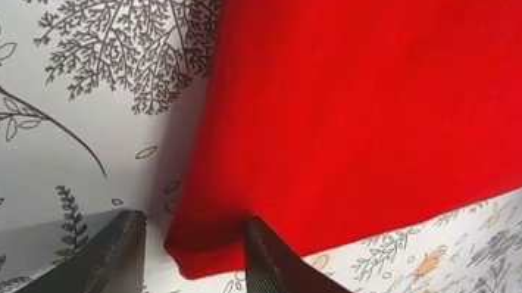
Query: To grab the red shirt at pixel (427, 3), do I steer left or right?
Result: right
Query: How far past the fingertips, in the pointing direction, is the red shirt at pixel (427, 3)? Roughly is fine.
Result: 0.05 m
